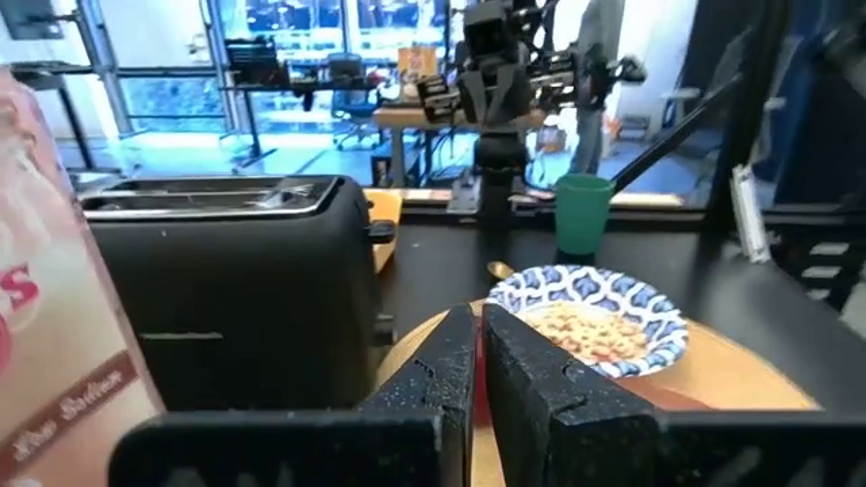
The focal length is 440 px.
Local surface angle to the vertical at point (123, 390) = 5 deg
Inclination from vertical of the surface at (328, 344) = 2 deg
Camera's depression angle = 26 deg
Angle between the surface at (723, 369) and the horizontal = 3 deg
